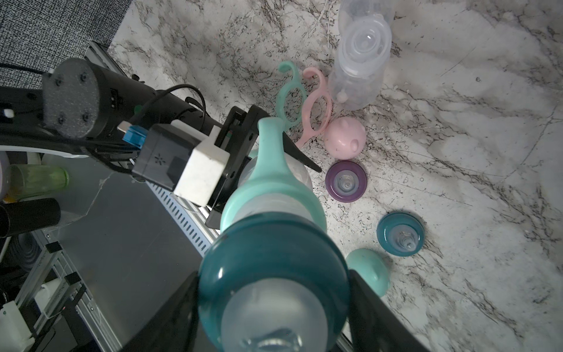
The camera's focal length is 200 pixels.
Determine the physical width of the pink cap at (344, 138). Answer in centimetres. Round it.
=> Roughly 6 cm.
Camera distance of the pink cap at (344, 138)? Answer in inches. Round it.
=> Depth: 12 in.
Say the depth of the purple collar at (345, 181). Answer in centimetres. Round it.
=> It's roughly 33 cm from the lens.
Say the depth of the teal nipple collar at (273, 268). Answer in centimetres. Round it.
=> Estimated at 7 cm.
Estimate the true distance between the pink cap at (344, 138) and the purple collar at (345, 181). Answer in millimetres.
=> Around 70 mm.
